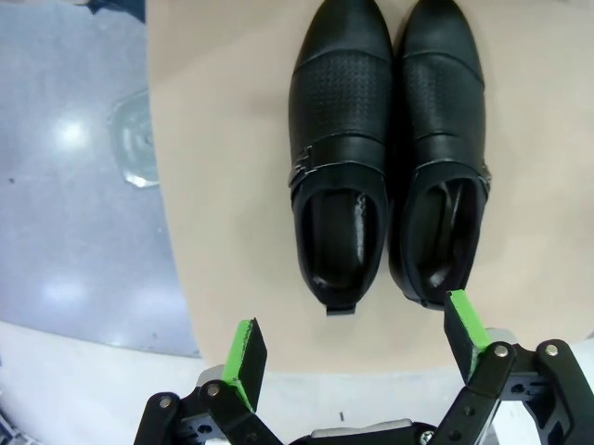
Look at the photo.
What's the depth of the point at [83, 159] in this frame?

1.230m

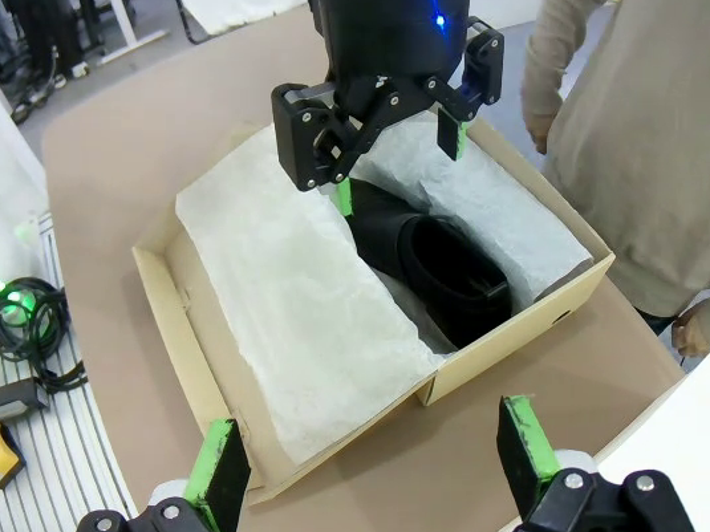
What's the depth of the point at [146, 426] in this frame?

0.493m

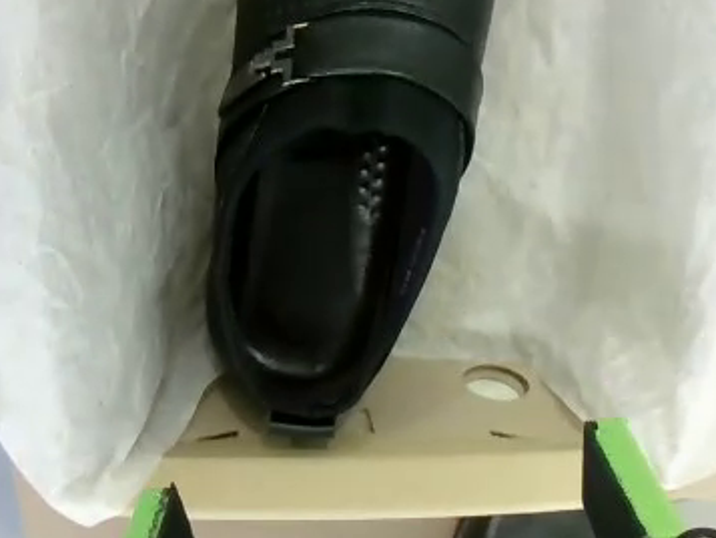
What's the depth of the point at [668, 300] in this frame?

0.237m

